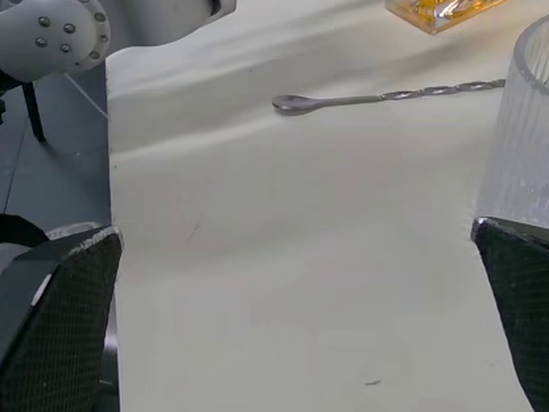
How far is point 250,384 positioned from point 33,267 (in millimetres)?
152

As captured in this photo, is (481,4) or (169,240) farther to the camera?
(481,4)

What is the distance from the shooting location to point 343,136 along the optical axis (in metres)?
0.297

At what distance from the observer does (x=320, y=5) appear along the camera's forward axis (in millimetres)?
391

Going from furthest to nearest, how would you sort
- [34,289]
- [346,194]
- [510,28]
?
[510,28] → [346,194] → [34,289]

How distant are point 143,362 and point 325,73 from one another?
0.214m

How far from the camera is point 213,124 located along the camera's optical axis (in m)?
0.316

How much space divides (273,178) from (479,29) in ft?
0.609

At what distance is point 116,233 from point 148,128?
0.238 meters

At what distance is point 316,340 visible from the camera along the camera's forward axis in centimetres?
21.8

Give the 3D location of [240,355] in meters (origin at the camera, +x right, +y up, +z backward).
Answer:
(-0.014, -0.063, -0.217)

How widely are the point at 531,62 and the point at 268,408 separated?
16.5 centimetres

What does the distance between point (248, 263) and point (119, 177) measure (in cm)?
10.1

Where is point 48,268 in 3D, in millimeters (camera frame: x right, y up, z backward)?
(-32, -9, -72)

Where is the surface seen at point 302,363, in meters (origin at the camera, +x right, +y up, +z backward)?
(0.011, -0.064, -0.211)

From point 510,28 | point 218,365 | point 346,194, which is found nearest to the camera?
point 218,365

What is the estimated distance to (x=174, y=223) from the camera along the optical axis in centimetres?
26.7

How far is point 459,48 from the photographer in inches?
13.28

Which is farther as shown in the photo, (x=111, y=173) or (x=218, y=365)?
(x=111, y=173)

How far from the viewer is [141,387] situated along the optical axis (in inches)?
8.30

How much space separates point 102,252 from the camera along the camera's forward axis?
0.087 m

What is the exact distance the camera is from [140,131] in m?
0.319

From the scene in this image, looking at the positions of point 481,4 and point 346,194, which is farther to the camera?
point 481,4
